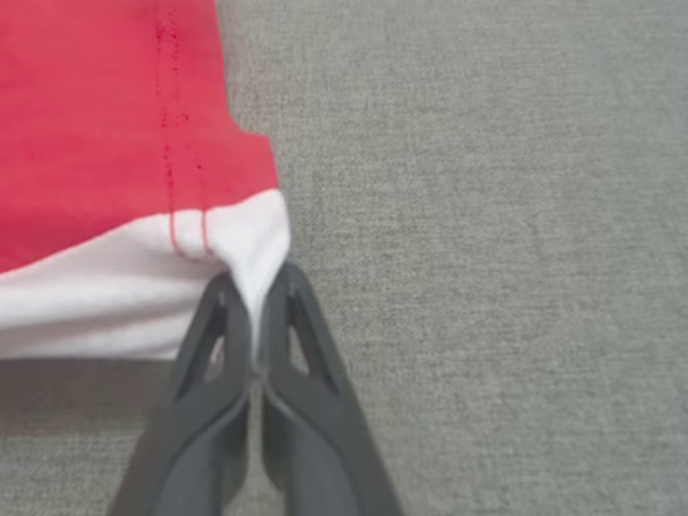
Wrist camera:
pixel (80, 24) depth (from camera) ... 19 cm.
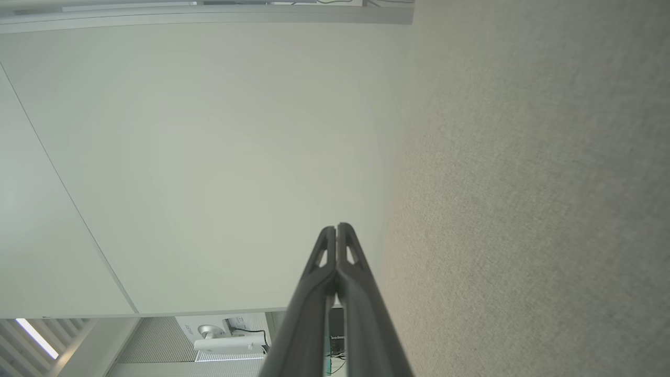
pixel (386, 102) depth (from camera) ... 67 cm.
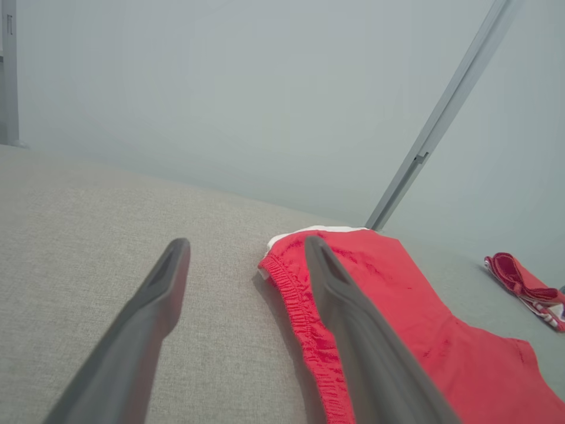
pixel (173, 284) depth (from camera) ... 8 cm.
